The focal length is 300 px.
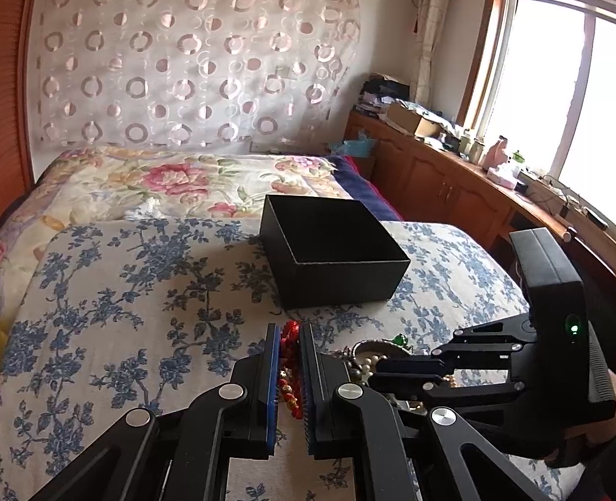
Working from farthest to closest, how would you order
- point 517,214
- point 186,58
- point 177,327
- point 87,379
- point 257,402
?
point 186,58, point 517,214, point 177,327, point 87,379, point 257,402

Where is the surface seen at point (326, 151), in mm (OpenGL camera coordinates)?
(140, 734, -2155)

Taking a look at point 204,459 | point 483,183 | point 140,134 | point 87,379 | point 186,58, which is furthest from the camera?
point 140,134

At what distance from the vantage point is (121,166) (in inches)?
41.90

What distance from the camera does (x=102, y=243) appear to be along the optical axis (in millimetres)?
292

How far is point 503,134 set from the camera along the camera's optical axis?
162.7cm

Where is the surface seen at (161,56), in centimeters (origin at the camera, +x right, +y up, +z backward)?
(-91.2, 126.0, -146.7)

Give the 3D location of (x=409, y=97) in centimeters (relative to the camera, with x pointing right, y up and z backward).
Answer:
(79.0, 116.6, -199.6)

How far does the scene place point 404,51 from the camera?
6.537 ft

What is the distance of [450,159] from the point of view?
1477mm

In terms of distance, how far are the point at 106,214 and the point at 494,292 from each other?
3.307 feet

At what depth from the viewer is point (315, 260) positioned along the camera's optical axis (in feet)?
1.179

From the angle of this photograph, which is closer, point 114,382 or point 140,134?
point 114,382

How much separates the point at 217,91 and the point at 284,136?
610 mm

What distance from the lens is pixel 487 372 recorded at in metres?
0.266

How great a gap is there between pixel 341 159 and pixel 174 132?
117.3 cm

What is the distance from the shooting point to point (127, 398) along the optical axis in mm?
170

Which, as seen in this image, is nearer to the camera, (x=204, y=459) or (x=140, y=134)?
(x=204, y=459)

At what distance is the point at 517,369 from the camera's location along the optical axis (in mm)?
152

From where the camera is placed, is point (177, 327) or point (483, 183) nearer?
point (177, 327)

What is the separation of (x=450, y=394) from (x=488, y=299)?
0.927ft

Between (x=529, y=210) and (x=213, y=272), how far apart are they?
138.7cm

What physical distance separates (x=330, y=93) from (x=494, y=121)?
1.234 m
